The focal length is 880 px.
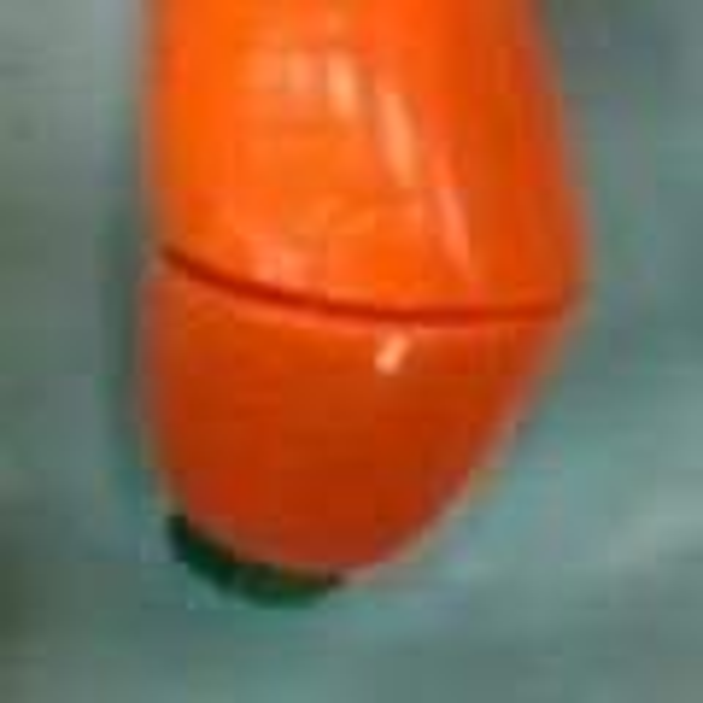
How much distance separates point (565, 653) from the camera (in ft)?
0.35

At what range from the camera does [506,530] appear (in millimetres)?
110

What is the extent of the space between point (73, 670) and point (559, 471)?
6.0 cm

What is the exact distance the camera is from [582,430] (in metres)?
0.11

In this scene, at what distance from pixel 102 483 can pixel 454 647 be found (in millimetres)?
46

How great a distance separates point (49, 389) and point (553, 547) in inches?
2.46

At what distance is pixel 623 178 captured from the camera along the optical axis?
0.325 ft

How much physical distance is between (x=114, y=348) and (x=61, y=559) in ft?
0.08

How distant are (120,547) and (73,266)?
0.03 metres

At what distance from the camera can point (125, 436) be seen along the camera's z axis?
0.10 meters

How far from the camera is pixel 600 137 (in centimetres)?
9.7

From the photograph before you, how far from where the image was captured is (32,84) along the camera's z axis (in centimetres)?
9.0

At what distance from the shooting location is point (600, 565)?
0.356ft

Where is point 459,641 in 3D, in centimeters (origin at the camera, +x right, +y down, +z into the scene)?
(0.9, 3.2, 10.8)

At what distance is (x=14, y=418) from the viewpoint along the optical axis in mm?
97

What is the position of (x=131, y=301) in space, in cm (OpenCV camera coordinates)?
(-2.8, -0.8, 9.9)

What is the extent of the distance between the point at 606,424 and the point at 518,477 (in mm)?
13

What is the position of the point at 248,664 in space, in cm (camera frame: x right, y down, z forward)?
(-1.5, 3.3, 10.2)
